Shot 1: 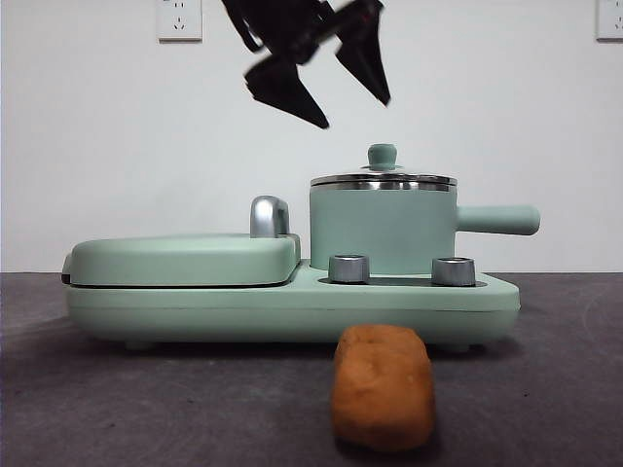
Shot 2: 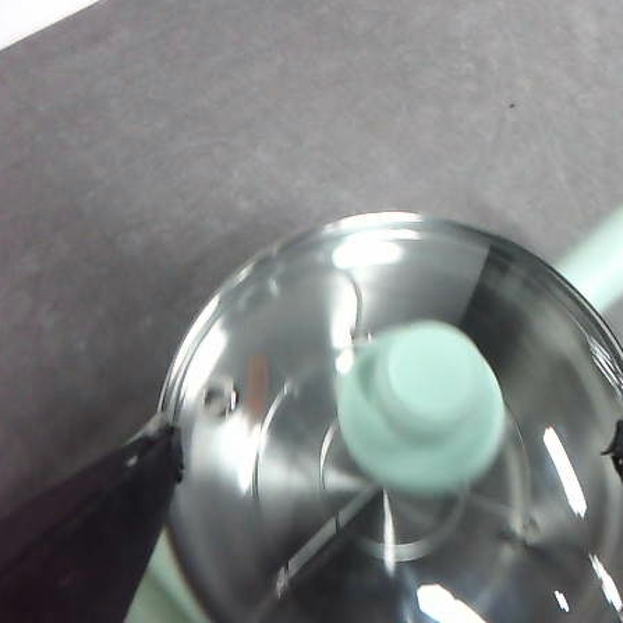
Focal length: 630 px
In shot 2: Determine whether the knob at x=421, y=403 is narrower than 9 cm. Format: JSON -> {"estimate": true}
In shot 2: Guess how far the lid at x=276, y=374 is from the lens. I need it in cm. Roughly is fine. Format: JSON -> {"estimate_cm": 22}
